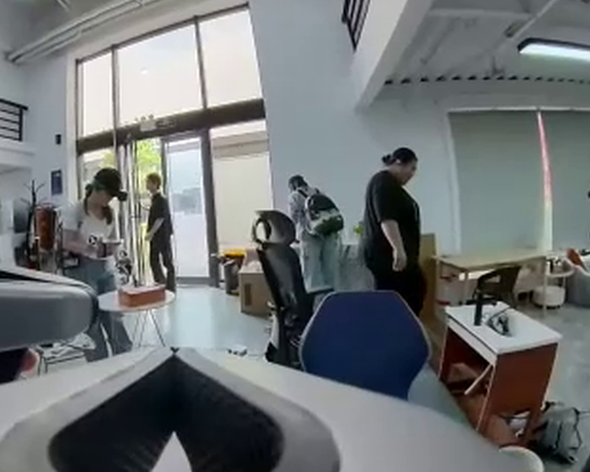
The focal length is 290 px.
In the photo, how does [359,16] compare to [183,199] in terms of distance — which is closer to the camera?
[359,16]

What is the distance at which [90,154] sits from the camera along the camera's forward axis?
3820 mm

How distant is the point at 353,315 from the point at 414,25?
77.26 inches

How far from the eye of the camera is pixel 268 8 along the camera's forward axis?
11.406ft

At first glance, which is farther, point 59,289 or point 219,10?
point 219,10

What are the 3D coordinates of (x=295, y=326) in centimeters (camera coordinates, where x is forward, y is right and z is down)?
(133.3, 1.2, 41.1)

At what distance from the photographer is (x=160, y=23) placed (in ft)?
11.57

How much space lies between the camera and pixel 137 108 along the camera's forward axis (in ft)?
12.47

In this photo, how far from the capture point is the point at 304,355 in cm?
103.4

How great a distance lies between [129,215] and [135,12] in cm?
341.1

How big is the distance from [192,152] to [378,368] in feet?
12.37

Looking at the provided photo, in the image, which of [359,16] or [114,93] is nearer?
[359,16]

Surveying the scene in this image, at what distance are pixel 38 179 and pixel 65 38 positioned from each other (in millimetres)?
2635

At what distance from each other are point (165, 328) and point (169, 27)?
14.931 ft

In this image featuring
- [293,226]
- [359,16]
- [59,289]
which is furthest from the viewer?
[359,16]

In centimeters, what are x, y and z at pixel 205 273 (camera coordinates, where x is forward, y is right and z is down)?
(407.3, -126.6, 57.8)

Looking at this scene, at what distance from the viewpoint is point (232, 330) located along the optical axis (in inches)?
104.03

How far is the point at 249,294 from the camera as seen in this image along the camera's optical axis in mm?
3124

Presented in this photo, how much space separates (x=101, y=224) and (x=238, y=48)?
3561 mm

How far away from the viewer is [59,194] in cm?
361.3

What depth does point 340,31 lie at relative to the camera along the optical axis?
137.16 inches

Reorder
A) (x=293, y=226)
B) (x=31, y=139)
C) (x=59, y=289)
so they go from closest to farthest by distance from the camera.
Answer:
(x=59, y=289) < (x=293, y=226) < (x=31, y=139)

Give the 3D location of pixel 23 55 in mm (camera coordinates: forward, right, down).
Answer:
(2999, -4671, -3391)
